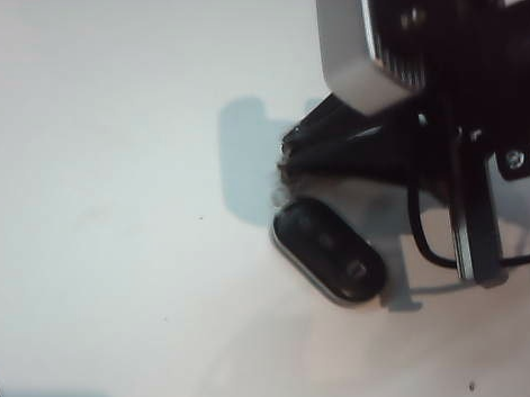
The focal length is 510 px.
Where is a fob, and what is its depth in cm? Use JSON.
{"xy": [312, 235], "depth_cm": 26.5}
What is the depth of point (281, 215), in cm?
27.5
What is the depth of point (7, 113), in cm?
28.2
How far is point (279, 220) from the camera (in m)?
0.273
